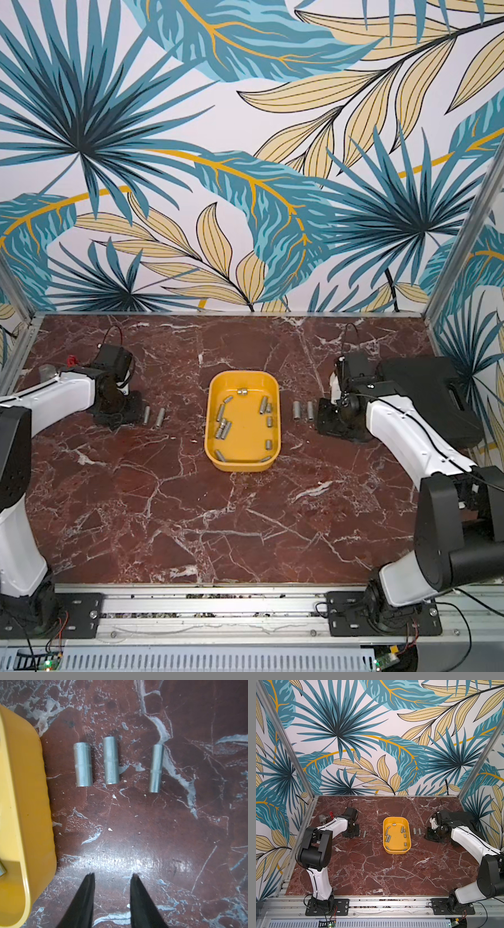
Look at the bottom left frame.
Estimate the sideways and vertical offset of the yellow storage box @ column 36, row 791 from the gripper's line of sight.
0.091 m left, 0.024 m up
How far to go forward till I'm level with the yellow storage box @ column 36, row 791?
0.091 m
